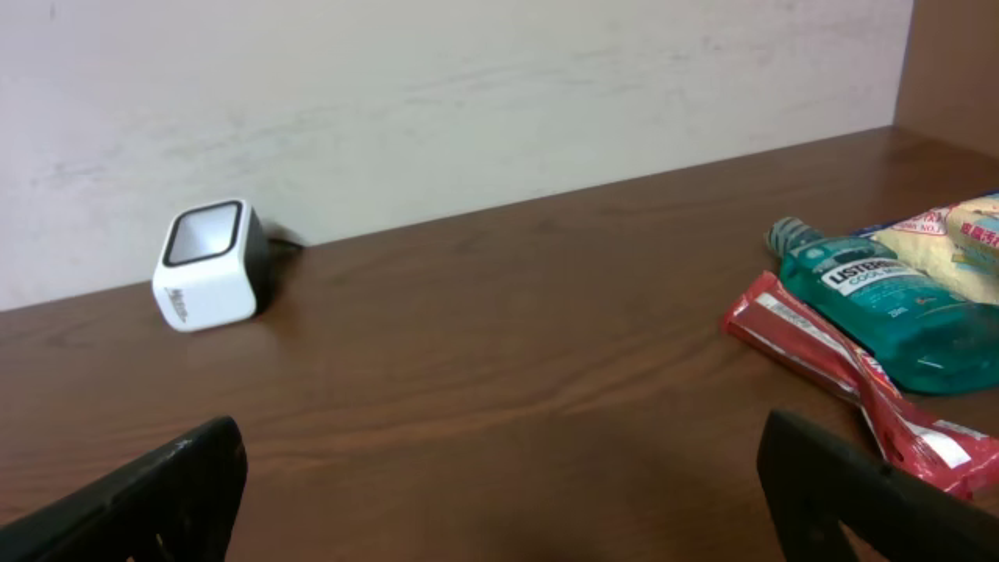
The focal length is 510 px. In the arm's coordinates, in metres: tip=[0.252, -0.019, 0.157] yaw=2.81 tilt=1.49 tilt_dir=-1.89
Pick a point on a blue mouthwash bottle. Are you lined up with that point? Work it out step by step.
Blue mouthwash bottle: pixel (927, 333)
Spot straight below the gripper: below the picture
Gap right in the picture ≈ 0.209 m
Gap up in the picture ≈ 0.154 m
Picture right, in the arm's axes = (cos(yaw), sin(yaw)) = (cos(2.81), sin(2.81)) = (-0.946, 0.326)
Picture up, in the arm's axes = (-sin(yaw), cos(yaw)) = (-0.326, -0.946)
Move = gap right × picture right + gap up × picture up = 0.209 × (-0.946, 0.326) + 0.154 × (-0.326, -0.946) = (-0.248, -0.078) m
New position = tip + move = (0.252, -0.019) + (-0.248, -0.078) = (0.004, -0.097) m
Length of the move = √((-0.248)² + (-0.078)²) = 0.260 m
Lined up (within 0.02 m)? 0.260 ≥ 0.02, so no
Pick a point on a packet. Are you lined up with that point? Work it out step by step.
Packet: pixel (942, 451)
Spot straight below the gripper: below the picture
Gap right in the picture ≈ 0.170 m
Gap up in the picture ≈ 0.089 m
Picture right, in the arm's axes = (cos(yaw), sin(yaw)) = (cos(2.81), sin(2.81)) = (-0.946, 0.326)
Picture up, in the arm's axes = (-sin(yaw), cos(yaw)) = (-0.326, -0.946)
Move = gap right × picture right + gap up × picture up = 0.170 × (-0.946, 0.326) + 0.089 × (-0.326, -0.946) = (-0.190, -0.029) m
New position = tip + move = (0.252, -0.019) + (-0.190, -0.029) = (0.062, -0.048) m
Length of the move = √((-0.190)² + (-0.029)²) = 0.192 m
Lined up (within 0.02 m)? 0.192 ≥ 0.02, so no
